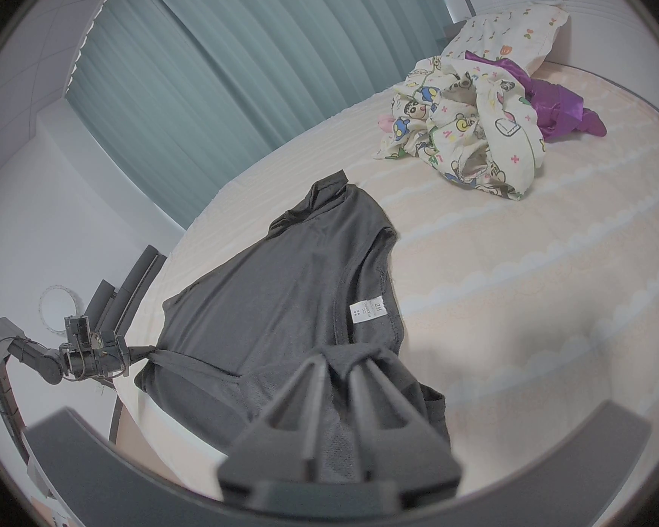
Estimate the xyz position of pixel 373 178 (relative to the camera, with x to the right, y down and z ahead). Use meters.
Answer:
(0.073, -0.140, 0.303)

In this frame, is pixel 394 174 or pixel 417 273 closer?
pixel 417 273

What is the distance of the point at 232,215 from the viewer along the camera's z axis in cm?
63.8

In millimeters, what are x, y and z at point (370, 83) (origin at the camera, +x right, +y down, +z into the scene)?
(275, -1225, 1004)

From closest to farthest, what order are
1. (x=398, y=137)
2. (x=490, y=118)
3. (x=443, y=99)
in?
(x=490, y=118), (x=443, y=99), (x=398, y=137)

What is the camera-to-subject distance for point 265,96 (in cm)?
109.3

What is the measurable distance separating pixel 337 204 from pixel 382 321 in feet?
0.655

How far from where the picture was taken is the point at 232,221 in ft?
1.904

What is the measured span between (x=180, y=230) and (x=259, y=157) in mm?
1591

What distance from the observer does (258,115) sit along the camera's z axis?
3.948 feet

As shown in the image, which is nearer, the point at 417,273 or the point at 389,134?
the point at 417,273

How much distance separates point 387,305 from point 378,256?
0.055m

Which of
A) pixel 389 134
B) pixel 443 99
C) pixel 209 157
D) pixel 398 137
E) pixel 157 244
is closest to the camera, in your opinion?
pixel 443 99

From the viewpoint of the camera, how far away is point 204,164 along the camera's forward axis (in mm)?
1524

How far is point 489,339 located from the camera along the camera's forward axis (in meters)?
0.110

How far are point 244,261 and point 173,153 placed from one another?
200.2 centimetres

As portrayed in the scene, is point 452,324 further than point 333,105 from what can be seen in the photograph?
No

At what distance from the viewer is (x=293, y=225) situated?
33.2cm

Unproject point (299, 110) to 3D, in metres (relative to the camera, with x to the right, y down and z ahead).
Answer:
(-0.221, -1.113, 1.182)

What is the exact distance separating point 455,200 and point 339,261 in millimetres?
153

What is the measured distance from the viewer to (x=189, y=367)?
22.7 centimetres

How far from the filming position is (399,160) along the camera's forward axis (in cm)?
30.2

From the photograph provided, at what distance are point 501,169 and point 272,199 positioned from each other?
0.492 meters
